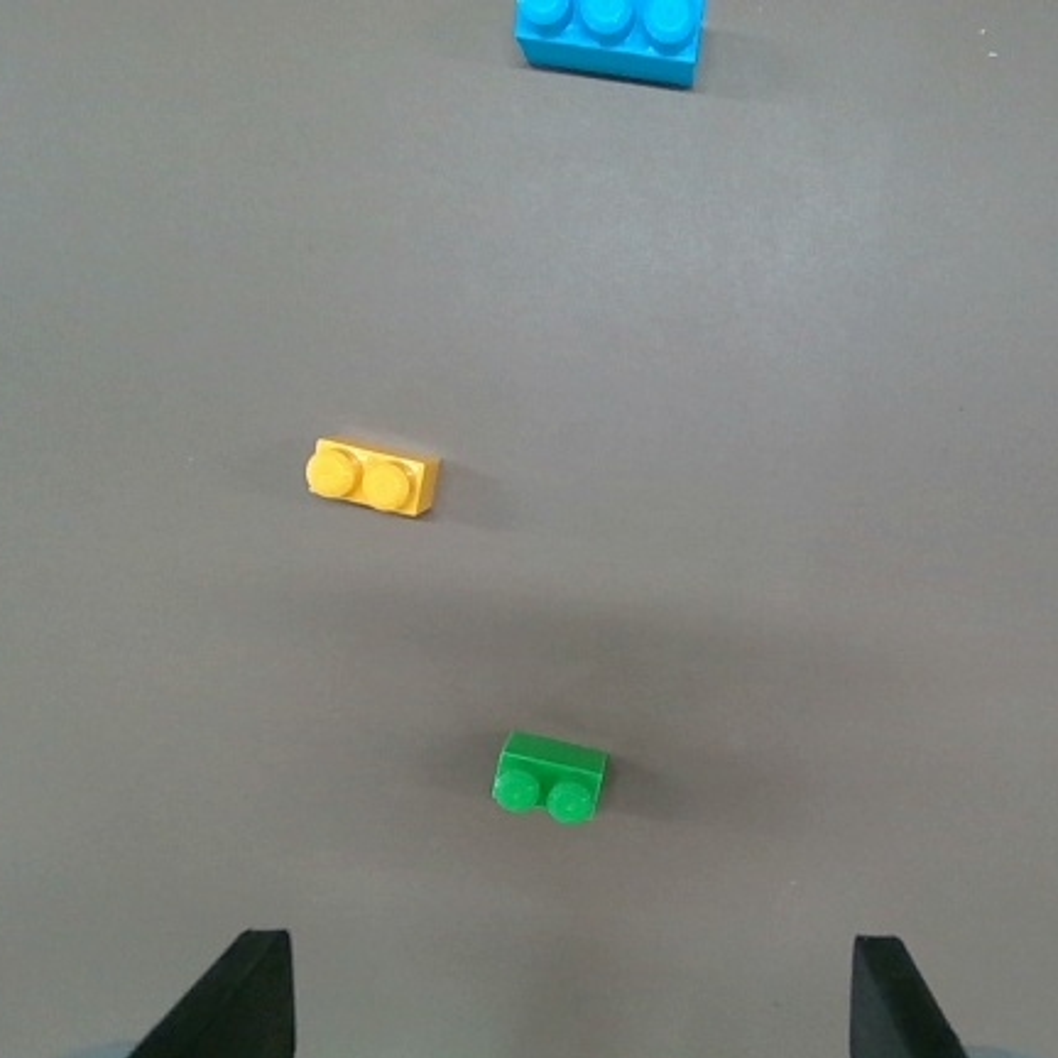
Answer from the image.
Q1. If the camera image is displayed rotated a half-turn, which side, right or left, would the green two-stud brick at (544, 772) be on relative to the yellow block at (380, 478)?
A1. left

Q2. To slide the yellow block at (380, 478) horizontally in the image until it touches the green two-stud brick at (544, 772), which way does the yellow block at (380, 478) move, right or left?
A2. right

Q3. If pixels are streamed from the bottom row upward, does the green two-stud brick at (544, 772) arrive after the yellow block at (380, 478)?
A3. no

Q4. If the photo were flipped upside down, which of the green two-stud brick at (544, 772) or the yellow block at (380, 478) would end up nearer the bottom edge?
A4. the yellow block

